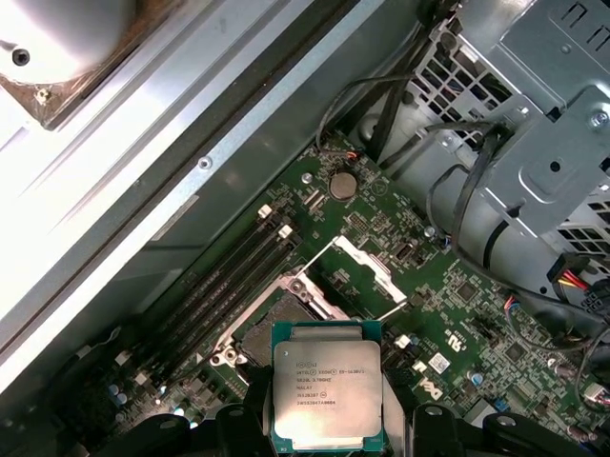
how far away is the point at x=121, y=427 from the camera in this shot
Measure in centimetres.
28.3 centimetres
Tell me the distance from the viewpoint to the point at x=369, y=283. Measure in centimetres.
28.4 centimetres
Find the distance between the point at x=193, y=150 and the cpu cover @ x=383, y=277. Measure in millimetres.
188 millimetres
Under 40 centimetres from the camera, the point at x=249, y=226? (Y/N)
Y
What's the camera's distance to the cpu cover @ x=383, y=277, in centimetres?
28.4 centimetres
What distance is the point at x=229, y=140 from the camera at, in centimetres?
13.8 centimetres
